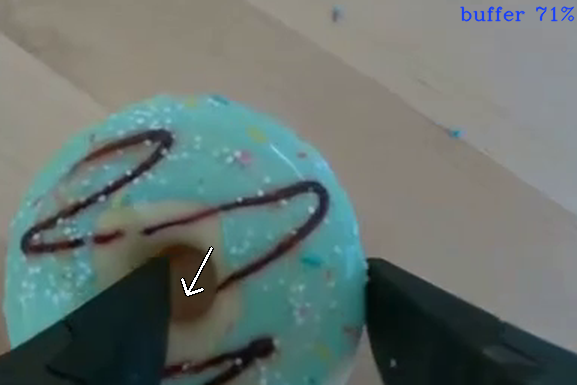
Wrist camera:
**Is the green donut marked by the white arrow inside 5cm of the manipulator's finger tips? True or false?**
true

